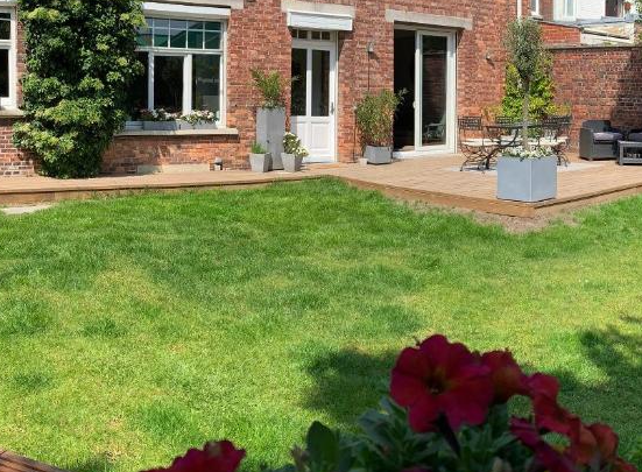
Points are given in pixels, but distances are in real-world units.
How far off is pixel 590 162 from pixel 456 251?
313 inches

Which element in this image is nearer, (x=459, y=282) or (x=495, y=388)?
(x=495, y=388)

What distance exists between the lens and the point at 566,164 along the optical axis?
13.6m

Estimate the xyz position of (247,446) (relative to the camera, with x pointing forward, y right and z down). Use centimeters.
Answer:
(351, -30, 87)

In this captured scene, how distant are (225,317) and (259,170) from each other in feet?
24.1

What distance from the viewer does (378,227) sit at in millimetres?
8593

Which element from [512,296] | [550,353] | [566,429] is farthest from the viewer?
[512,296]

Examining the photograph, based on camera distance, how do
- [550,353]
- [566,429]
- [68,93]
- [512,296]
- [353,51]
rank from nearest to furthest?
[566,429] < [550,353] < [512,296] < [68,93] < [353,51]

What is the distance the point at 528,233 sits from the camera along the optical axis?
820 cm

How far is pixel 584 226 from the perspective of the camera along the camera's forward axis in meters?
8.56

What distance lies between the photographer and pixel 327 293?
604 centimetres

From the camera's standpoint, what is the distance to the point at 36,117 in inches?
450

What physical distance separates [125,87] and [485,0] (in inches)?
302

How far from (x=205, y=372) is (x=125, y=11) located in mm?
8504

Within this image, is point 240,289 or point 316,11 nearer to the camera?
point 240,289

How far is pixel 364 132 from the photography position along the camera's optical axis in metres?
13.9

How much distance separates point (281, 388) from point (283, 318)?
1.23m

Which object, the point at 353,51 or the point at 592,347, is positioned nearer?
the point at 592,347

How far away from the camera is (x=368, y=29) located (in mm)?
13964

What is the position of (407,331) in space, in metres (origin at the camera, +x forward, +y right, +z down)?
(5.11, 0.55, 0.60)

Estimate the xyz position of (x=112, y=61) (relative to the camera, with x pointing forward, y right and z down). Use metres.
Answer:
(11.50, -2.90, -2.46)

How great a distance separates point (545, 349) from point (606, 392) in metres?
0.67

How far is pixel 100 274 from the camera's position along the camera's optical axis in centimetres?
650
